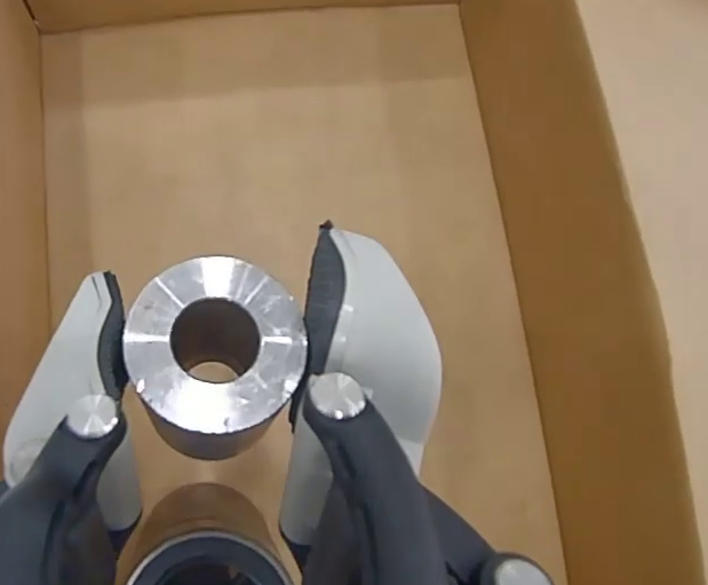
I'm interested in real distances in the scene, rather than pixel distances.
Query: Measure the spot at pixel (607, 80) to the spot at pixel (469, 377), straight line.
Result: 122 millimetres.
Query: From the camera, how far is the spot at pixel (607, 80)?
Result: 203 millimetres.
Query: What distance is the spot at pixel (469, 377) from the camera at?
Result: 243 millimetres.
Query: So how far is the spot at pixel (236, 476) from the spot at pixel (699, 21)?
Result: 282 millimetres.
